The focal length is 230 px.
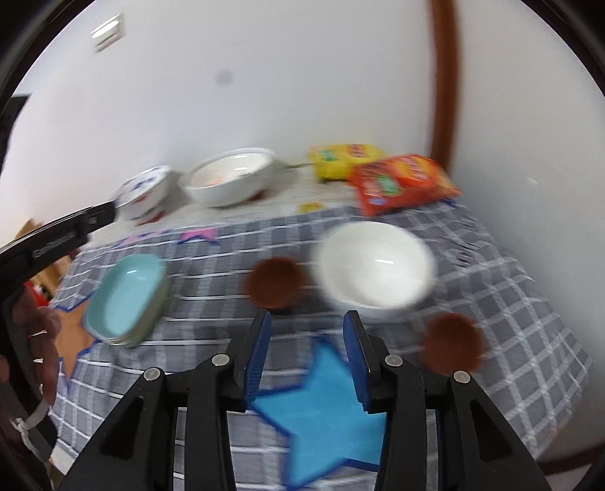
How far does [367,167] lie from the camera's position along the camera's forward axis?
0.366m

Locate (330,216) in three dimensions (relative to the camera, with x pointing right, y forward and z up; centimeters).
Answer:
(3.6, 36.4, 6.4)

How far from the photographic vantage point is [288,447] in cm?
15.2

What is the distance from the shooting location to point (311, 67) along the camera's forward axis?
0.392 metres

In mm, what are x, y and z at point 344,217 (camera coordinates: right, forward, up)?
(58, 359, 62)

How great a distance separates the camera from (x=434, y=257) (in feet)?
0.922

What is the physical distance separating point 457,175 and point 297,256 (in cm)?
51.3

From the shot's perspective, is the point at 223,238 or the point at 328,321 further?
the point at 223,238

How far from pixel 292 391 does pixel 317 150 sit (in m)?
0.454

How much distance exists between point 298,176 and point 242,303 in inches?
12.91

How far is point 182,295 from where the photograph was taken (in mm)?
280

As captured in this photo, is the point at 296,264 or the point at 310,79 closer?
the point at 296,264

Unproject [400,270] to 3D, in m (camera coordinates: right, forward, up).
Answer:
(0.104, 0.246, -0.015)

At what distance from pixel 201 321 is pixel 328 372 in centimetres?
15.3

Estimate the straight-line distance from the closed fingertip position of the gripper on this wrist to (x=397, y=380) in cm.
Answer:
7.0

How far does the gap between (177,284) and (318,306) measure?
0.202 m

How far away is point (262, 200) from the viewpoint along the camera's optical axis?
1.429 feet

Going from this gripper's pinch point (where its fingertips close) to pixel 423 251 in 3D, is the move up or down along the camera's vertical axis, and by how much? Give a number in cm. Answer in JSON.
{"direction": "up", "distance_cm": 4.3}

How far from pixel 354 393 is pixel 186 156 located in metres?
0.596

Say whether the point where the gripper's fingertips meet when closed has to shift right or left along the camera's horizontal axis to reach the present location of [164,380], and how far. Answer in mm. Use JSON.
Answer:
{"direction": "left", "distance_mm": 51}

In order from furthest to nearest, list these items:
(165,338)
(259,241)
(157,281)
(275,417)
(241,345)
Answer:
(259,241) > (157,281) > (165,338) > (275,417) > (241,345)

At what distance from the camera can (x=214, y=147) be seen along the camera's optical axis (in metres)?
0.489

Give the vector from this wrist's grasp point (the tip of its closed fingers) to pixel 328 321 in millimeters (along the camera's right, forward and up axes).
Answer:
(21, 112, -32)

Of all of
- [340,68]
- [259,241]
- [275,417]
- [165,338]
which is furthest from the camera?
[340,68]

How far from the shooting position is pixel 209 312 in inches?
10.13

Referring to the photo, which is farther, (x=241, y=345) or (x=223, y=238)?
(x=223, y=238)

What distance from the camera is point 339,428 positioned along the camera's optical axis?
0.162 metres
